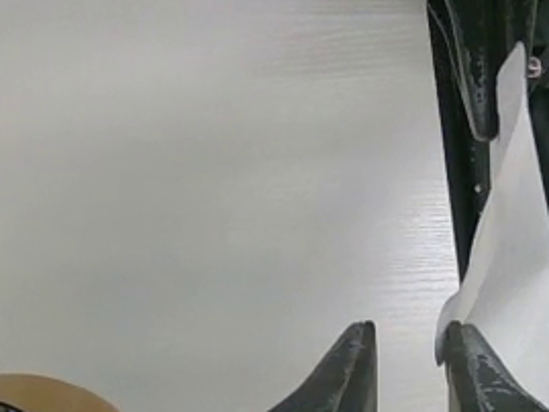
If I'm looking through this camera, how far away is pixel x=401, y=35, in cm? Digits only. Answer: 54.4
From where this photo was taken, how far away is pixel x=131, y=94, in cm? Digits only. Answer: 53.6
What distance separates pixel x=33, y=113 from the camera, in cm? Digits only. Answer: 53.3
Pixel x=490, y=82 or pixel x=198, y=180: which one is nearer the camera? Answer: pixel x=490, y=82
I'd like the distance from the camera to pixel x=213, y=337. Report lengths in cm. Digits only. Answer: 48.3
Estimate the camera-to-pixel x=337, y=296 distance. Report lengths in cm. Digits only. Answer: 48.8
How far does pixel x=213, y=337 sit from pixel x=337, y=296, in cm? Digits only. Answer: 7.8
